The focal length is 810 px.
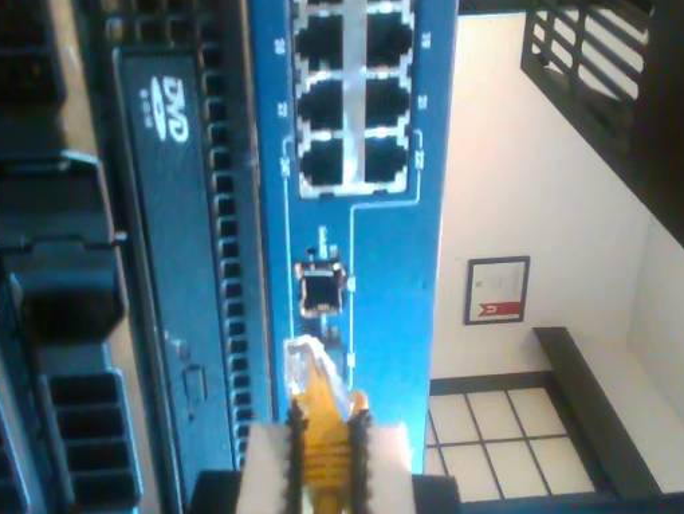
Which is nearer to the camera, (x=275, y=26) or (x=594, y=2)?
(x=275, y=26)

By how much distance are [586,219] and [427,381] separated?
8.494ft

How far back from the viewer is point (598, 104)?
18.54 inches

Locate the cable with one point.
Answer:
(325, 462)

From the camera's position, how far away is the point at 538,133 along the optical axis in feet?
8.313

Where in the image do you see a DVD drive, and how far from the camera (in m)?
[171,267], 0.186 m

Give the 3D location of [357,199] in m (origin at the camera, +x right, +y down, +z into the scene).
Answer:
(0.004, -0.014, 0.196)

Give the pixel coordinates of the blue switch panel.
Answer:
[386, 295]

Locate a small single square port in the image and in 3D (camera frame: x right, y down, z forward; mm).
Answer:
(319, 287), at (-6, 8, 207)

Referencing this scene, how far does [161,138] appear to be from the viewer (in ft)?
0.557

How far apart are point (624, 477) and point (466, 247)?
858 mm

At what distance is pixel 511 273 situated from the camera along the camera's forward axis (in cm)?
277.3

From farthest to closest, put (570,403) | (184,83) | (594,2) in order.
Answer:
(570,403) → (594,2) → (184,83)

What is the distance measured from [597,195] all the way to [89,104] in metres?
2.642

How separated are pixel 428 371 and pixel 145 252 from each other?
86mm

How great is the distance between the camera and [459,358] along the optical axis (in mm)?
2932

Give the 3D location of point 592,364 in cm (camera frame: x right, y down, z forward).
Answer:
(90.1, 38.7, 296.0)

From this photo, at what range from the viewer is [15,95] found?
0.158m

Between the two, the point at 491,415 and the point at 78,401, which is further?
the point at 491,415

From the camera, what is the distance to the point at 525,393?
9.516ft

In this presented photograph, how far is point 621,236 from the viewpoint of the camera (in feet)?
8.951
